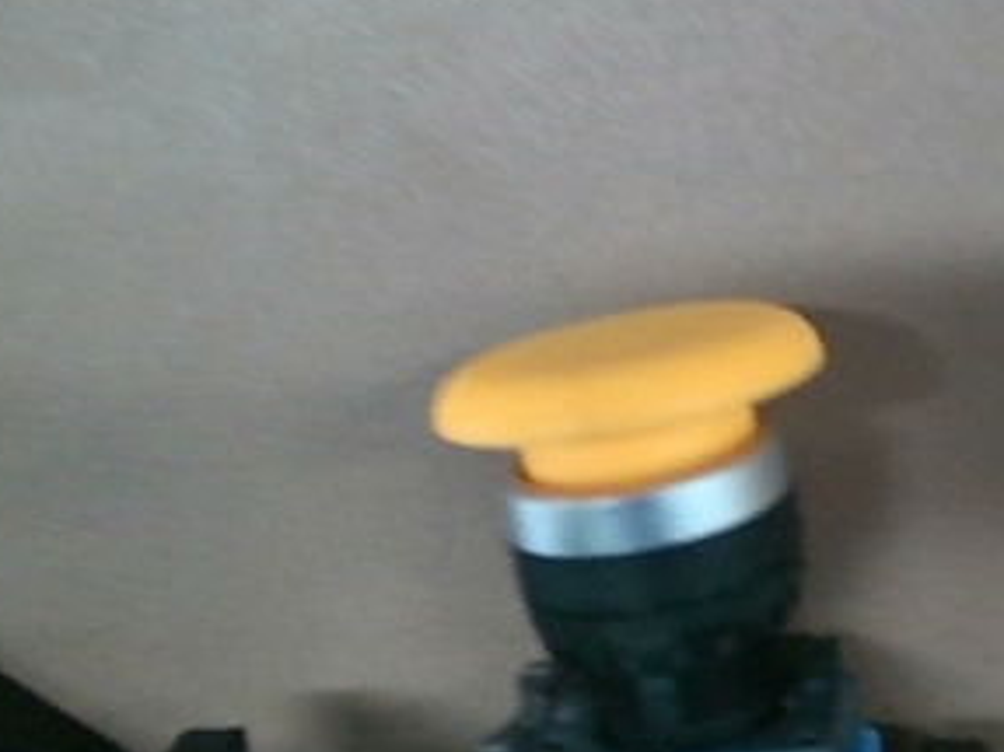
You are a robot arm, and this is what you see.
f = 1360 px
What's the physical length of the yellow-capped button?
[1] 1.9 cm
[2] 1.0 cm
[3] 3.7 cm
3
Guess how far the yellow-capped button is from the lens.
[1] 12.6 cm
[2] 3.8 cm
[3] 6.9 cm
1
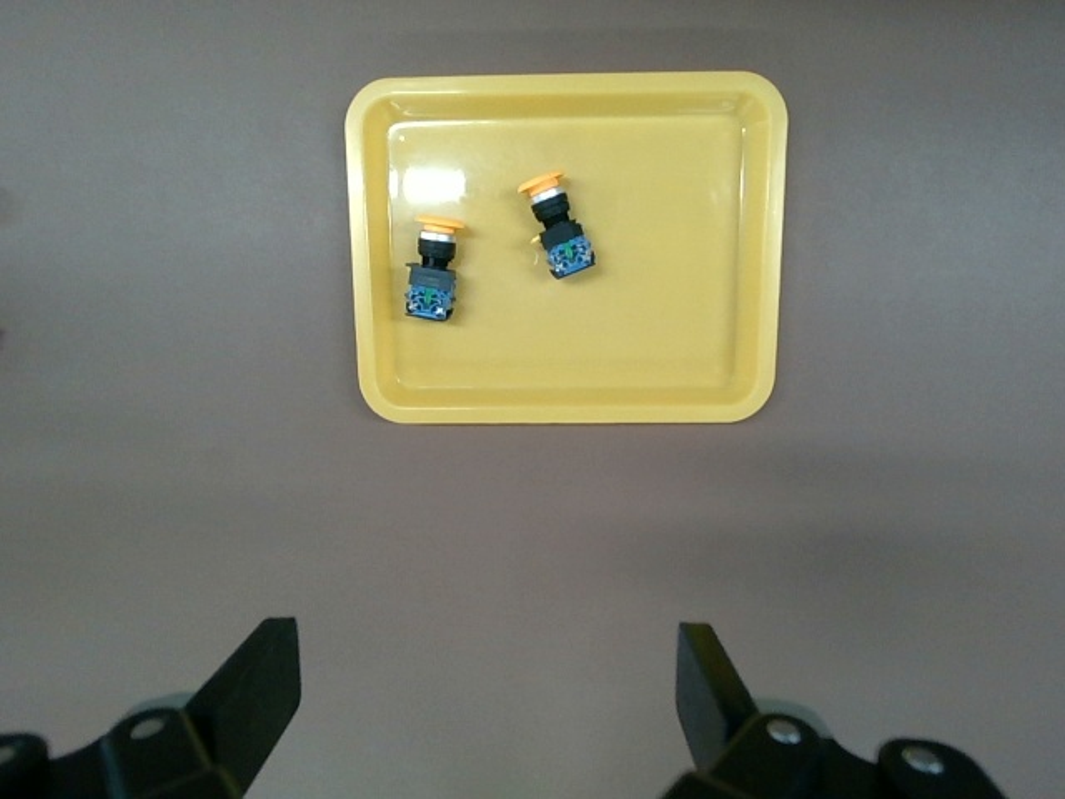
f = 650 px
Guess how far the yellow tray is from the lens.
[1] 53.6 cm
[2] 111.0 cm
1
